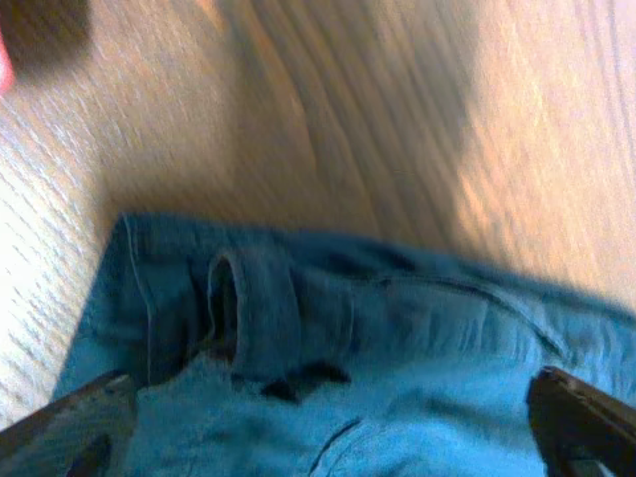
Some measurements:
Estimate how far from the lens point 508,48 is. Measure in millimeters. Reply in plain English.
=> Seen from the camera, point 508,48 lies at a depth of 223 millimeters.
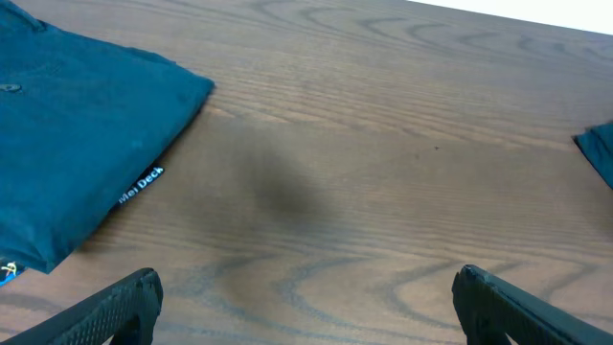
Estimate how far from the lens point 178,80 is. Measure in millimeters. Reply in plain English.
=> Seen from the camera, point 178,80 lies at a depth of 385 millimeters.
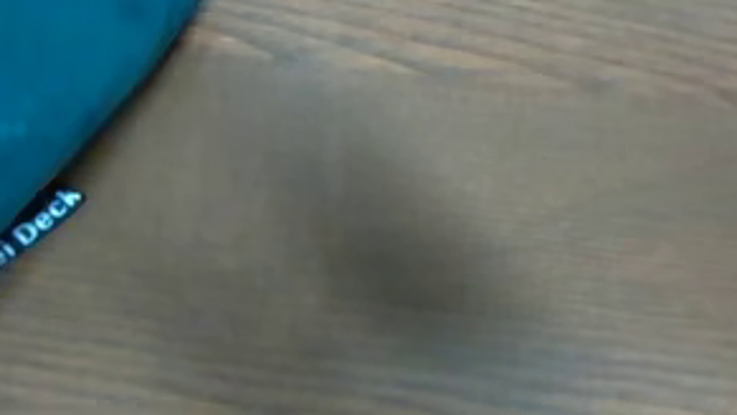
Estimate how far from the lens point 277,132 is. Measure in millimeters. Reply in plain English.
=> Seen from the camera, point 277,132 lies at a depth of 406 millimeters.
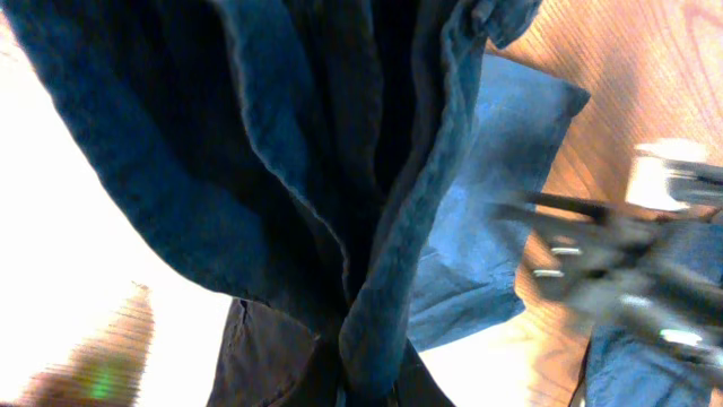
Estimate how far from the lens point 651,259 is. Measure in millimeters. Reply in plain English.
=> Seen from the camera, point 651,259 lies at a depth of 234 millimeters.
